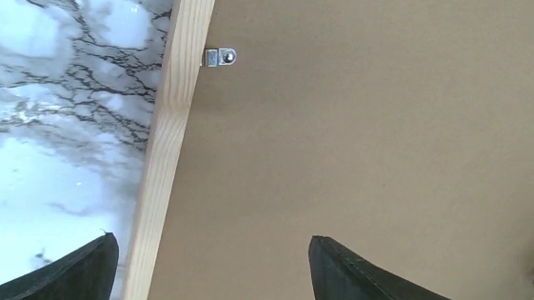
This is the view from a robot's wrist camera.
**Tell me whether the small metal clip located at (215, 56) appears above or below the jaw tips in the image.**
above

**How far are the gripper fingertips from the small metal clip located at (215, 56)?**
roughly 9.4 cm

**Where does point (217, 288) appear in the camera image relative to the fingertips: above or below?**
below

